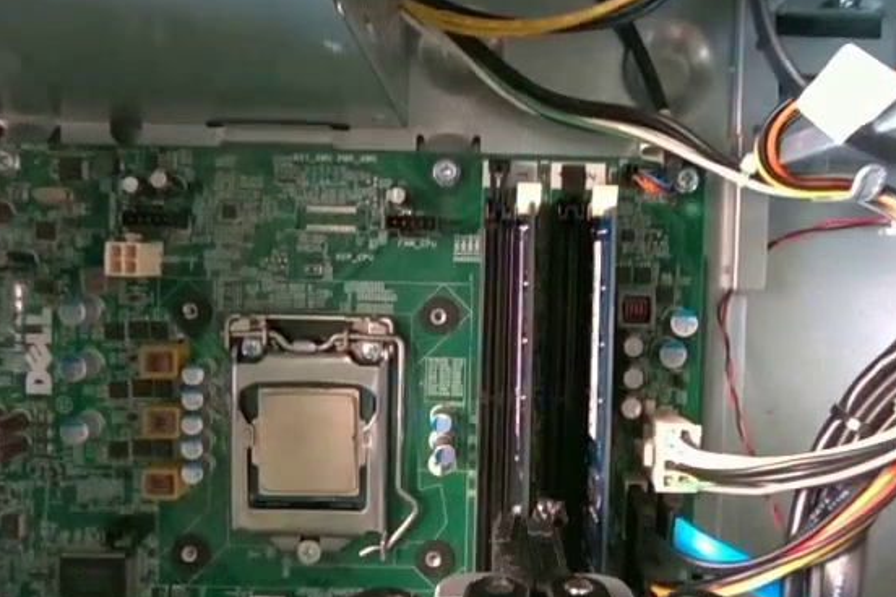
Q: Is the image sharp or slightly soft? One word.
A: Soft
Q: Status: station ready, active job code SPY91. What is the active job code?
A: The active job code is SPY91.
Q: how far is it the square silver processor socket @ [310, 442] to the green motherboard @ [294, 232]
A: Best guess: 63mm.
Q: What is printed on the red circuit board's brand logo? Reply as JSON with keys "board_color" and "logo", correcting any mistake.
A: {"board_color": "green", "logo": "DELL"}
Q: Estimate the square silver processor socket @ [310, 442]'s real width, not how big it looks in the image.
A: 32mm wide.
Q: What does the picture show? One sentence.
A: It shows the inside of a computer case, with a green Dell motherboard, an exposed processor in its socket, memory modules and bundles of colored cables.
